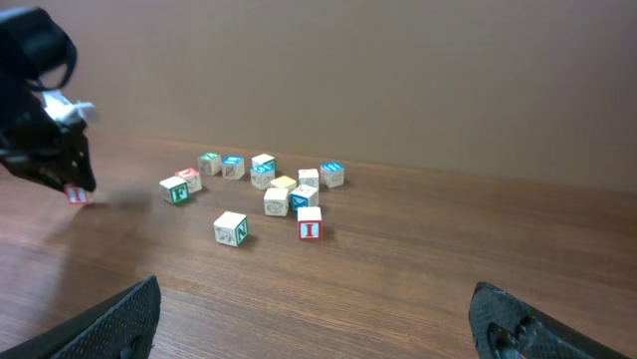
Which way should the gripper move sideways to bump into the green-edged neighbour cube located at x=175, y=193, left or right, from the camera's view?
=> left
Pushing the green-edged neighbour cube located at x=175, y=193 away from the pale apple-marked cube located at x=277, y=195: left or right, camera view?
=> left
